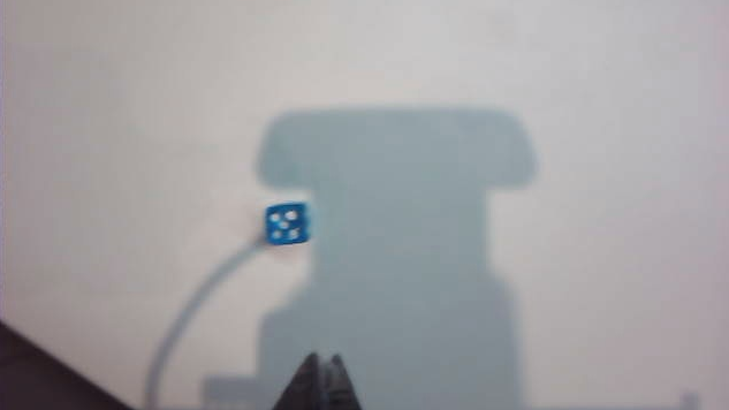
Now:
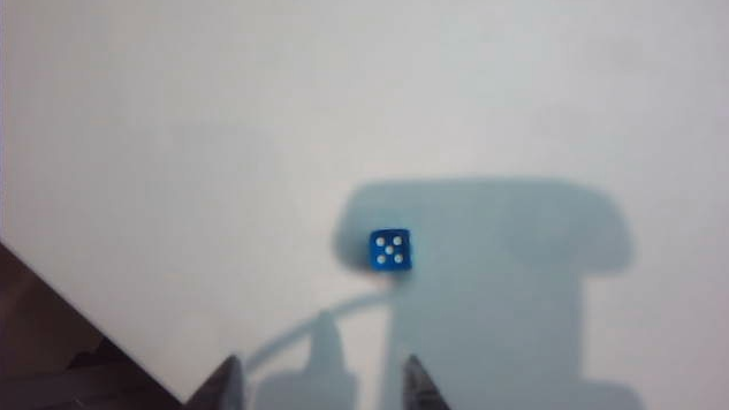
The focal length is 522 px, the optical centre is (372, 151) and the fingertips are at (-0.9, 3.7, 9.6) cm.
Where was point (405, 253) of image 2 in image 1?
[302, 227]
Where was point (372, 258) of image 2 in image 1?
[268, 233]
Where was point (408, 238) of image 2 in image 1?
[304, 212]
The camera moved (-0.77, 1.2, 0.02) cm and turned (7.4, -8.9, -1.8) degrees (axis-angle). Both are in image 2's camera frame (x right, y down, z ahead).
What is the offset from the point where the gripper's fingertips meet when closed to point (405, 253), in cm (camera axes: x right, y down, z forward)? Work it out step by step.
Match in image 1: (302, 227)
Lens distortion: small
Corrected for the turn = (302, 227) rotated by (-7.4, 8.9, 1.8) degrees = (379, 296)
Shift in y = 296 − 253 = 43 px
Pixels from centre = 296 − 151 = 145 px
Depth = (focal length × move down − pixels from centre × move ahead) / shift = (522 × 1.2 − 145 × 0.02) / 43 = (626.4 − 2.9) / 43 = 623.5 / 43 = 14.5 cm
Right of the camera = (x − centre x) × depth / focal length = (405 − 372) × 14.5 / 522 = 0.9 cm
Down from the camera = (y − centre y) × depth / focal length = (253 − 151) × 14.5 / 522 = 2.8 cm
From the fingertips = (right, down, depth) − fingertips = (0.9, 2.8, 14.5) − (-0.9, 3.7, 9.6) = (1.8, -0.9, 4.9) cm
Would closing now pinch that exact spot? no
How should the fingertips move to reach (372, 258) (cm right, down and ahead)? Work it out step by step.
Match in image 1: (268, 233)
Lens distortion: small
Corrected for the turn = (268, 233) rotated by (-7.4, 8.9, 1.8) degrees = (345, 300)
Shift in y = 300 − 258 = 42 px
Pixels from centre = 300 − 151 = 149 px
Depth = (focal length × move down − pixels from centre × move ahead) / shift = (522 × 1.2 − 149 × 0.02) / 42 = (626.4 − 2.98) / 42 = 623.42 / 42 = 14.8 cm
Right of the camera = (x − centre x) × depth / focal length = (372 − 372) × 14.8 / 522 = 0.0 cm
Down from the camera = (y − centre y) × depth / focal length = (258 − 151) × 14.8 / 522 = 3.0 cm
From the fingertips = (right, down, depth) − fingertips = (0.0, 3.0, 14.8) − (-0.9, 3.7, 9.6) = (0.9, -0.7, 5.2) cm
Would closing now pinch that exact spot? no
